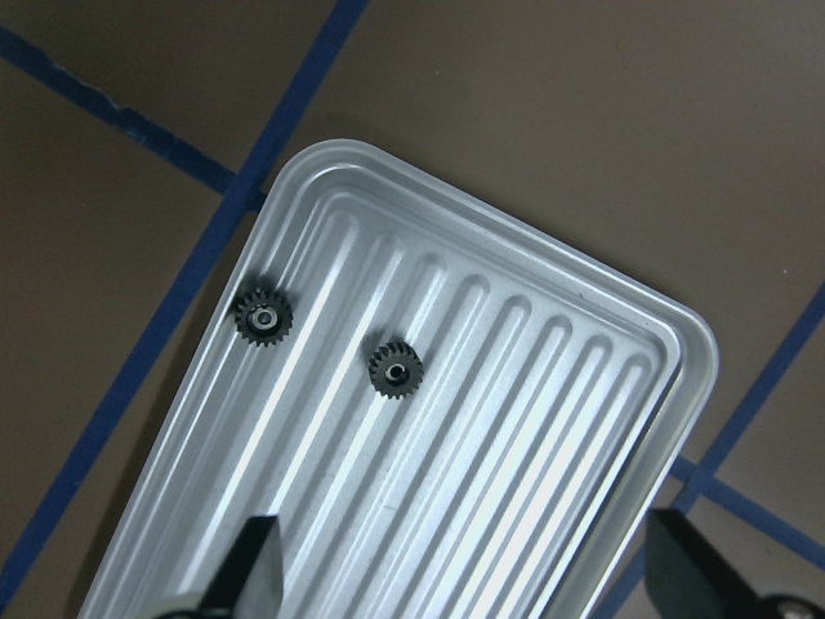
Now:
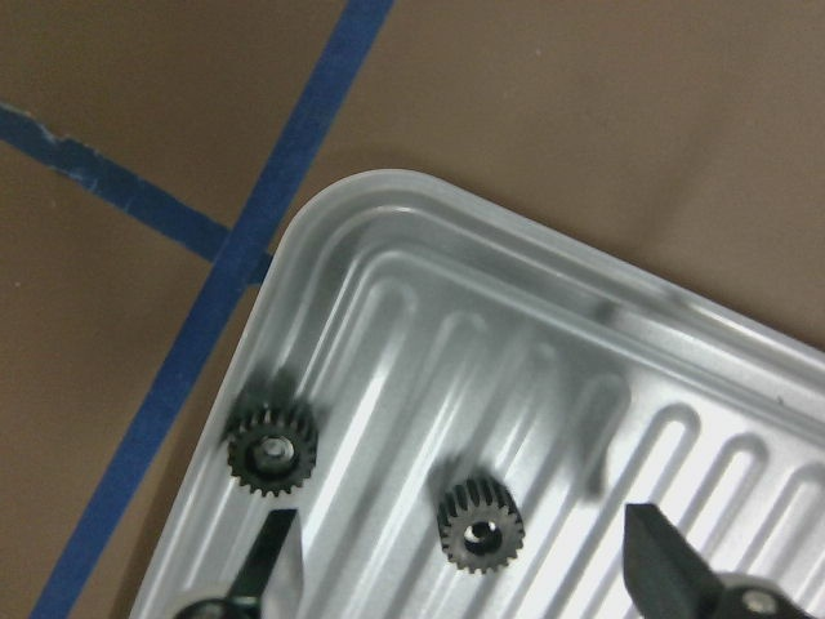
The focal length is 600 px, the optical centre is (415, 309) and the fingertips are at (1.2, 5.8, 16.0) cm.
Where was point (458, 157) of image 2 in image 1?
[387, 135]
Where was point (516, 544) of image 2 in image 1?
[418, 379]
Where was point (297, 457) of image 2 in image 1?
[280, 320]
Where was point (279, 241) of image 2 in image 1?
[271, 184]
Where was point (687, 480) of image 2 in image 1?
[524, 344]
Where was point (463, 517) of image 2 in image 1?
[385, 360]
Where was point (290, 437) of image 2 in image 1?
[276, 308]
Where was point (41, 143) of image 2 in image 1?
[108, 110]
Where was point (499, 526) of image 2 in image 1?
[407, 367]
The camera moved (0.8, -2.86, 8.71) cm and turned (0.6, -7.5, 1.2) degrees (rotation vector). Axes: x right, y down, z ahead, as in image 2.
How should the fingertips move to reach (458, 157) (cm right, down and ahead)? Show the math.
In image 1: (387, 135)
Lens distortion: small, but there's too little parallax to triangulate reliably
Depth: about 14.8 cm
Right of the camera = (x - centre x) * depth / focal length = (458 - 415) * 14.8 / 600 = 1.1 cm
Down from the camera = (y - centre y) * depth / focal length = (157 - 309) * 14.8 / 600 = -3.7 cm
Offset = (right, down, depth) - fingertips = (1.1, -3.7, 14.8) - (1.2, 5.8, 16.0) = (-0.1, -9.5, -1.2) cm
Between the fingers? no
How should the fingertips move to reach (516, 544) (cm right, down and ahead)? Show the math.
In image 1: (418, 379)
Lens distortion: small
With the camera's turn undone = (418, 379) rotated by (-0.6, 7.5, -1.2) degrees = (499, 385)
Parallax in y = 385 - 544 = -159 px
Pixels from centre = 385 - 309 = 76 px
Depth = (focal length * move down - pixels from centre * move ahead) / parallax = (600 * (-2.86) - 76 * 8.71) / (-159) = (-1716 - 661.96) / (-159) = -2377.96 / (-159) = 15.0 cm
Right of the camera = (x - centre x) * depth / focal length = (516 - 415) * 15.0 / 600 = 2.5 cm
Down from the camera = (y - centre y) * depth / focal length = (544 - 309) * 15.0 / 600 = 5.9 cm
Offset = (right, down, depth) - fingertips = (2.5, 5.9, 15.0) - (1.2, 5.8, 16.0) = (1.3, 0.1, -1.0) cm
Between the fingers? yes
